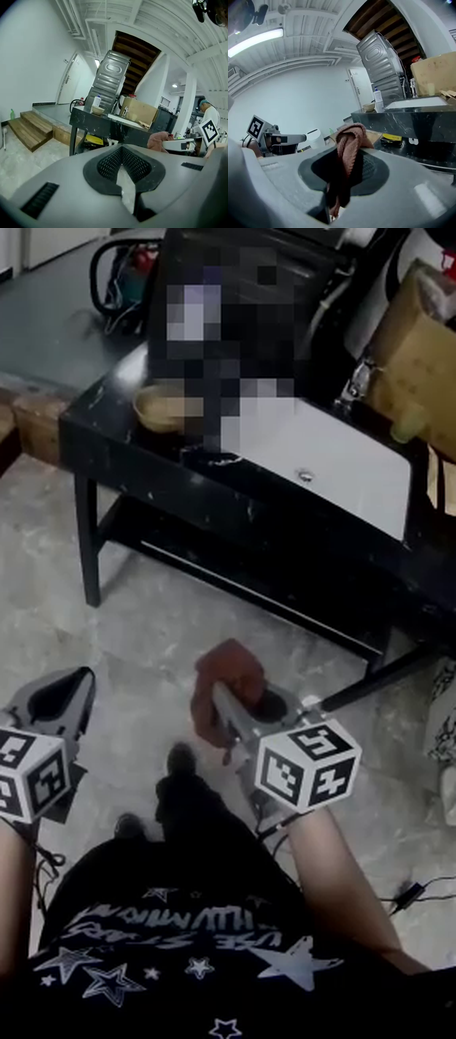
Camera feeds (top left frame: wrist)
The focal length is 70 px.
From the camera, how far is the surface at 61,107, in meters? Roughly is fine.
2.16 m
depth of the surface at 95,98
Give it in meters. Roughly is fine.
0.89 m
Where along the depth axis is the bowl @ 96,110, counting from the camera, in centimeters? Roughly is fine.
55 cm
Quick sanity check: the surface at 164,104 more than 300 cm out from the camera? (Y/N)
Y
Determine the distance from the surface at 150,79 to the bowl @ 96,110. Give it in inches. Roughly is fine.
81 in
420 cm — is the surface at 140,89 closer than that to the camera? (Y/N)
Y
